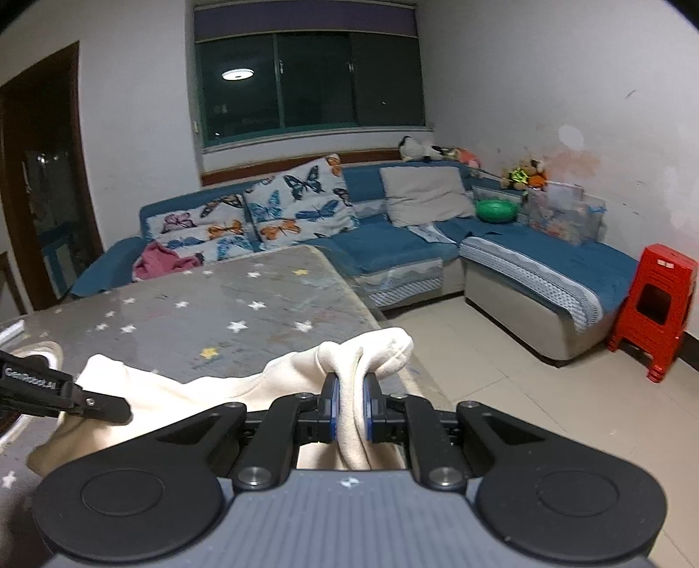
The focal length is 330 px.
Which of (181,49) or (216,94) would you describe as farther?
(216,94)

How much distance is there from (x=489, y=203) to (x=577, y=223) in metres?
0.596

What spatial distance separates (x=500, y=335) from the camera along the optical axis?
1.423 metres

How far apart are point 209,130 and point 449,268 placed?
2187 mm

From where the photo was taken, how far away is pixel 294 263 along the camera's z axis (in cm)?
57.8

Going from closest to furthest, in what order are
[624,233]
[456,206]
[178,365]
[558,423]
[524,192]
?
[178,365] < [558,423] < [624,233] < [524,192] < [456,206]

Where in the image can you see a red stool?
(655, 306)

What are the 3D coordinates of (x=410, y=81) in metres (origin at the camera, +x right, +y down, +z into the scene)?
(0.573, -2.113, 2.541)

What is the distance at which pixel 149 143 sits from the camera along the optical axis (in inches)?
62.33

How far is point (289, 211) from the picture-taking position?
5.932 ft

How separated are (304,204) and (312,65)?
60.68 inches

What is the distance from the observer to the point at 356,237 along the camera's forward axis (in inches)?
70.16

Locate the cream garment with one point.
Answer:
(184,393)

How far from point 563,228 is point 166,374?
5.982ft

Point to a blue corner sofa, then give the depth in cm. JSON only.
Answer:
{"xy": [393, 245], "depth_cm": 163.4}

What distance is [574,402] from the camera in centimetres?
98.9

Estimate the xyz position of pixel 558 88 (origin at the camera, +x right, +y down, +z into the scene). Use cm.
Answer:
(124.6, -128.3, 132.0)

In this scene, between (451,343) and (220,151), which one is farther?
(220,151)

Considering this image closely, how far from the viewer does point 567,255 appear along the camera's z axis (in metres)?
1.280

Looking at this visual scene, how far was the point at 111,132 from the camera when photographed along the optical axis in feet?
4.696
